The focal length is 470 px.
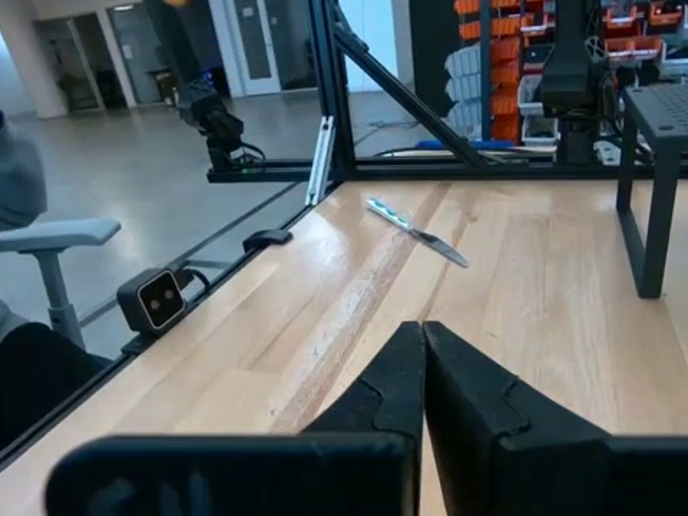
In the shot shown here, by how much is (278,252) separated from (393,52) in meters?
4.40

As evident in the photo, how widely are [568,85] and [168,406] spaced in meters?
0.59

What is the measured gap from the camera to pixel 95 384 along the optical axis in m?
0.39

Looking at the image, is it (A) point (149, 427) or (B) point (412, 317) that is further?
(B) point (412, 317)

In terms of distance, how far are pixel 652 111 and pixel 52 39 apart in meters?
6.12

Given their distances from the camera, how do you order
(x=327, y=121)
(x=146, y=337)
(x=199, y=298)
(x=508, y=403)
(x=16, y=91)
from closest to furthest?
1. (x=508, y=403)
2. (x=146, y=337)
3. (x=199, y=298)
4. (x=327, y=121)
5. (x=16, y=91)

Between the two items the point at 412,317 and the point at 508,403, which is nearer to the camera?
the point at 508,403

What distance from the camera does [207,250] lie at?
2.80 metres

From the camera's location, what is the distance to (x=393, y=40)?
442.3 cm

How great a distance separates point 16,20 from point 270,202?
12.498 feet

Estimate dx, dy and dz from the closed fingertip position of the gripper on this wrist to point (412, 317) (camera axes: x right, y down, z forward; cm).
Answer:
(4.2, 3.3, 29.4)

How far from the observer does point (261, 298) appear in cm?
46.9

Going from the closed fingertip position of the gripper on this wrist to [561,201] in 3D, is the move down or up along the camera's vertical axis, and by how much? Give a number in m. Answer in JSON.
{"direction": "up", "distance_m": 0.092}

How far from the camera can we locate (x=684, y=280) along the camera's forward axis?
386 millimetres

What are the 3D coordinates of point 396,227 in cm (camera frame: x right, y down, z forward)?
(6.7, -3.9, 58.3)

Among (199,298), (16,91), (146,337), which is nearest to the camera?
(146,337)

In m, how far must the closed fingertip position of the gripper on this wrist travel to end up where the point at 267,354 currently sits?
0.29

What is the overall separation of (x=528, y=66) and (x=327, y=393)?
2.28m

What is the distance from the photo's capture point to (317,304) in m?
0.45

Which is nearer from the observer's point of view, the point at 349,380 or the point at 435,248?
the point at 349,380

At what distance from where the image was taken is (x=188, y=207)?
3.47 m

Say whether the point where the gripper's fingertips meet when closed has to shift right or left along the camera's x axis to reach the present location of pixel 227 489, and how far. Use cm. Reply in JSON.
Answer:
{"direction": "left", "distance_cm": 2.6}

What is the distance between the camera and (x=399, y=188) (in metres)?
0.71

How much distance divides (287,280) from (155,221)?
3063mm

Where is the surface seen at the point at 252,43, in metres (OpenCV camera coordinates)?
(-0.933, -2.214, 4.847)

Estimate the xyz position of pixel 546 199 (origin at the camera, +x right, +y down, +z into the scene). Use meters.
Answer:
(0.265, -0.076, 0.590)

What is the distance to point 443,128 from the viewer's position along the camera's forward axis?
68.6 cm
